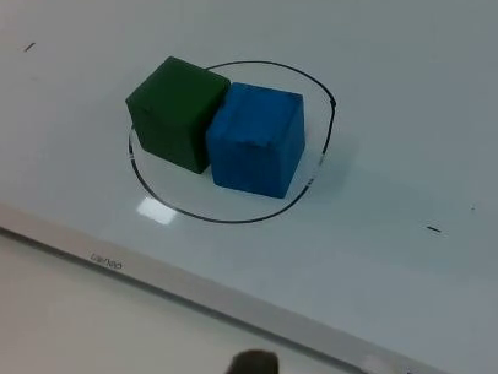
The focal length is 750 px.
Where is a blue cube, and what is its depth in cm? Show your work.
Location: (255, 142)
Edges: (245, 190), (265, 89)
Apparent size = sqrt((265 - 245)^2 + (190 - 89)^2) = 103 px
Actual size ≈ 6.6 cm
Distance from the camera = focal length * actual size / apparent size = 750 * 6.6 / 103 = 48.1 cm
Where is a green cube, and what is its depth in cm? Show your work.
Location: (173, 106)
Edges: (158, 156), (193, 66)
Apparent size = sqrt((193 - 158)^2 + (156 - 66)^2) = 97 px
Actual size ≈ 6.5 cm
Distance from the camera = focal length * actual size / apparent size = 750 * 6.5 / 97 = 50.3 cm
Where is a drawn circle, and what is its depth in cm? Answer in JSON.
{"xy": [190, 193], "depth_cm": 49.1}
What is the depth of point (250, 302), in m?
0.437
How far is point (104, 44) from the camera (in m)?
0.596
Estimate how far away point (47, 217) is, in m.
0.483
